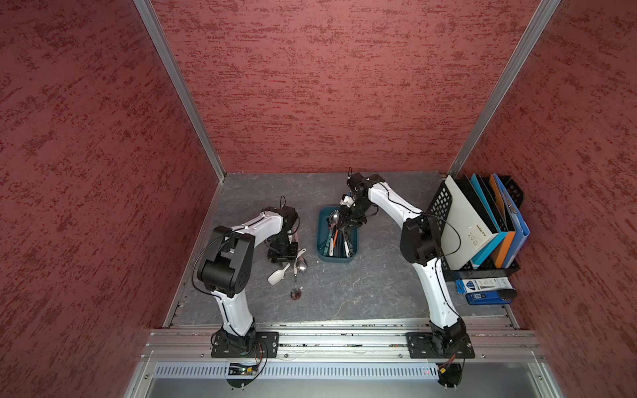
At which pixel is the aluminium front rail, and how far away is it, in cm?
(296, 345), 76.4 cm
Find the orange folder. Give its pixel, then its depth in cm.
(500, 260), 81.1 cm
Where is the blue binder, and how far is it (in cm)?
(523, 231), 69.3 cm
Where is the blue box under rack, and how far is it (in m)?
(478, 291), 0.851 m
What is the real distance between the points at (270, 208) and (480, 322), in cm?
80.9
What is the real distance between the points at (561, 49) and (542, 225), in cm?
51.6
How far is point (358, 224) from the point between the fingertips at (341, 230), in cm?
8.6
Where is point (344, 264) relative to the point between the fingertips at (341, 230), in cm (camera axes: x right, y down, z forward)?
0.8, 12.8, -3.0
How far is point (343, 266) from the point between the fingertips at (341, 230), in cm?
14.0
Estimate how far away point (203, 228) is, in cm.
108.9
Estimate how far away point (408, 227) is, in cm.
60.7
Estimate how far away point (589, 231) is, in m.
0.618
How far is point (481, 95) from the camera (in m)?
0.941
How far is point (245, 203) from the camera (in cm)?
111.3
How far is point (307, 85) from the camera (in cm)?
90.0
